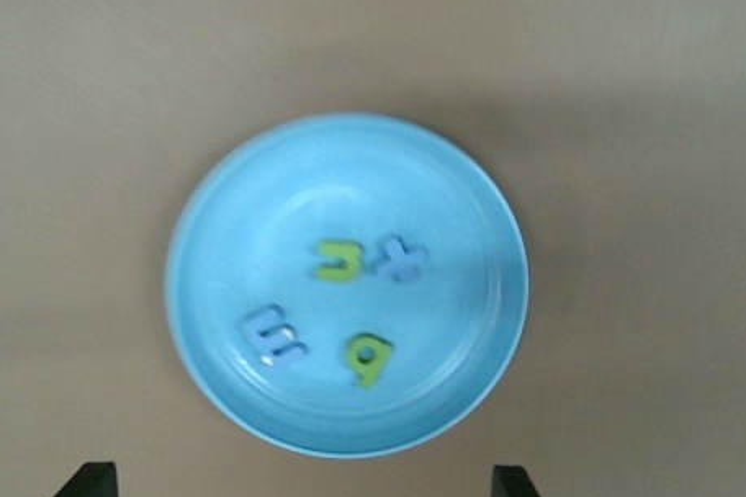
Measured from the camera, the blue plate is 14.4in away.
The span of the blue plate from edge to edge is 7.9in.
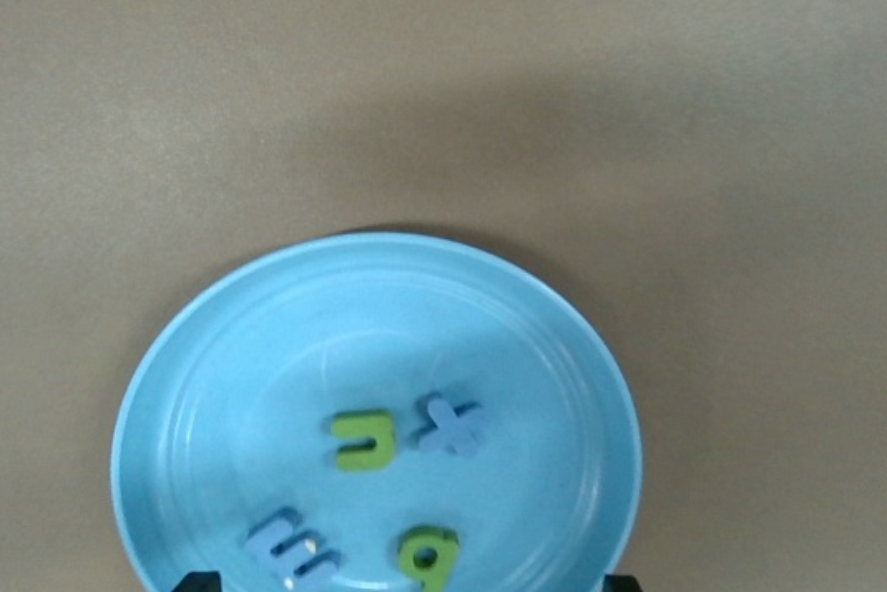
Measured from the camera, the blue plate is 9.6in away.
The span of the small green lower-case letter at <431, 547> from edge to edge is 1.0in.
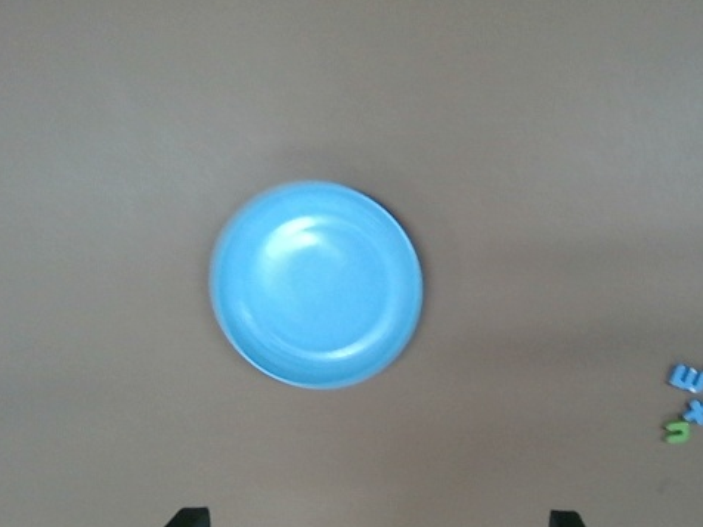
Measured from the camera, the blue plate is 22.5in away.
